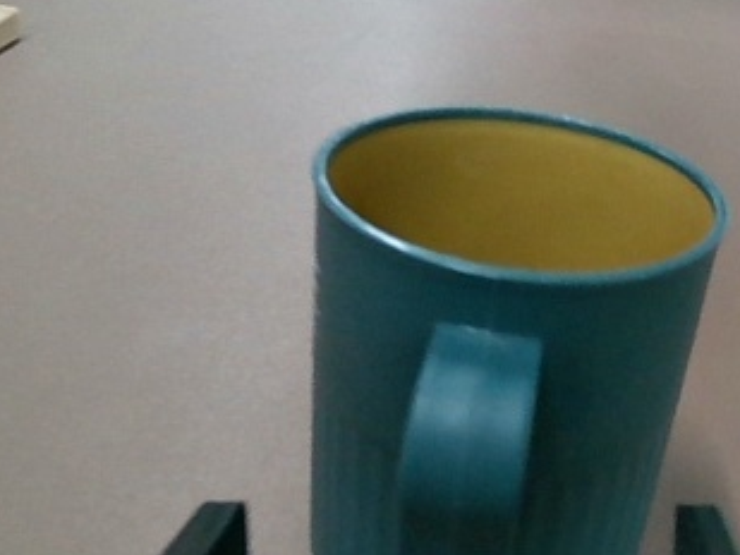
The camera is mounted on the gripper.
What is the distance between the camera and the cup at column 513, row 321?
Looks like 14.4 centimeters.
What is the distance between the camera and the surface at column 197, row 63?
Looks like 53.2 centimeters.
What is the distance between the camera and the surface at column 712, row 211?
Looks like 16.7 centimeters.
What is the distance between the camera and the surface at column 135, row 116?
Looks like 45.2 centimeters.
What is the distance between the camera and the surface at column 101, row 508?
Looks like 23.1 centimeters.
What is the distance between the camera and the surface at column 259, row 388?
Looks like 27.3 centimeters.
